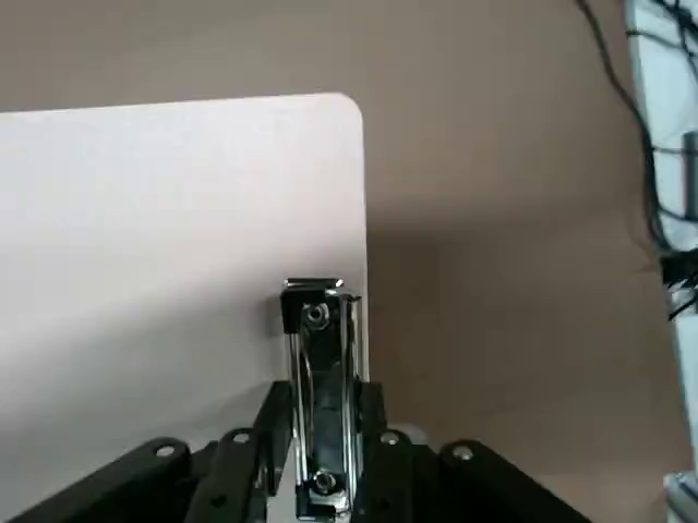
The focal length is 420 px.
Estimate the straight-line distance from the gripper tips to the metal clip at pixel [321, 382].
11 millimetres.
